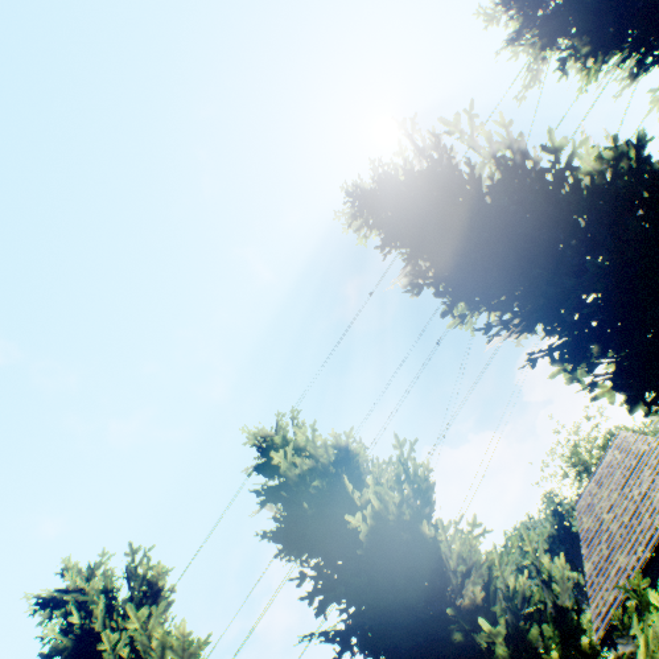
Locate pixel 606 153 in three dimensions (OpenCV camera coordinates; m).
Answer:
(3.53, -2.21, 5.15)

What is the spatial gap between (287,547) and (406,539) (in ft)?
6.93

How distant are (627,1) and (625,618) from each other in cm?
1019

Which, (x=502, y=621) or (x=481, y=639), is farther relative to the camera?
(x=502, y=621)

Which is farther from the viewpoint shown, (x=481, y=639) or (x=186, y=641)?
(x=186, y=641)

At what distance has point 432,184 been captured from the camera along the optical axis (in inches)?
304

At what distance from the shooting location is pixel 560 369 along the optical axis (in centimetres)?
705

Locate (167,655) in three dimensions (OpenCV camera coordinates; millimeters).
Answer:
(-2871, 5881, 7621)

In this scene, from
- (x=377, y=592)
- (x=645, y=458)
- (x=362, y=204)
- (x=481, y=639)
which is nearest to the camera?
(x=481, y=639)

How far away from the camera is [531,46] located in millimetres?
9334

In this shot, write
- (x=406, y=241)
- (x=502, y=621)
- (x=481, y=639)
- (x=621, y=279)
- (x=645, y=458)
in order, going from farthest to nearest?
(x=645, y=458) > (x=406, y=241) > (x=621, y=279) > (x=502, y=621) > (x=481, y=639)

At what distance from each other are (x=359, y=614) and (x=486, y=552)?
197cm

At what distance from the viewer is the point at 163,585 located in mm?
9384

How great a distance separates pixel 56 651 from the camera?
782 cm

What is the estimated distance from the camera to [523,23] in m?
9.41

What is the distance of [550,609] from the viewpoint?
4902mm

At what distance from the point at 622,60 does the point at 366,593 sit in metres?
11.0

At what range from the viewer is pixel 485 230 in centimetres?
642

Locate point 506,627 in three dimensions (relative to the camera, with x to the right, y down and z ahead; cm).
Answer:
(212, 355, 470)

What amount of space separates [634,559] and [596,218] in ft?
71.3

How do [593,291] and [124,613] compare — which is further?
[124,613]

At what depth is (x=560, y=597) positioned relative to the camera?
5.10m

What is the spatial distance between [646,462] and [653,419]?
21.6 metres
